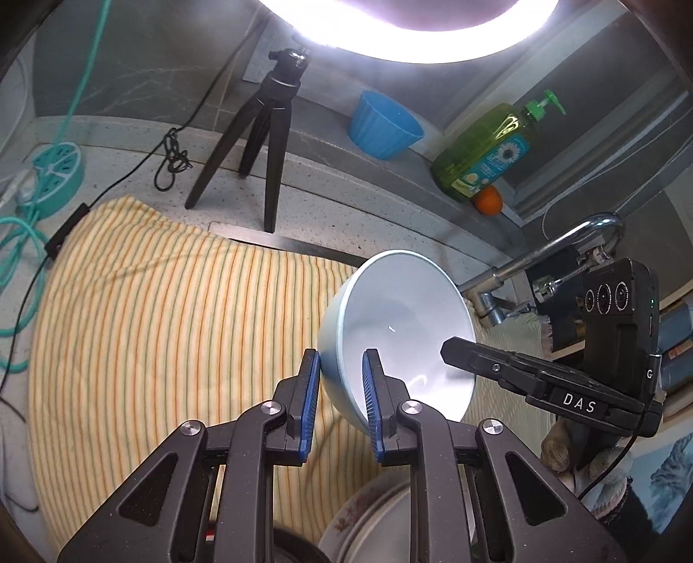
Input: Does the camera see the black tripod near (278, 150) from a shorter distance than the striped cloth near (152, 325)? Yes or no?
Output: no
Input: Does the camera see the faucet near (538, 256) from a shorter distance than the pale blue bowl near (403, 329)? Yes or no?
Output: no
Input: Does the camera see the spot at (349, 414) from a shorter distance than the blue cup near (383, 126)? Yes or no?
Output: yes
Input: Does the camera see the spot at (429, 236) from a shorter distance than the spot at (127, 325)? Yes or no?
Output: no
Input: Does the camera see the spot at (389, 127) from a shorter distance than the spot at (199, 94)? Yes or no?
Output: no
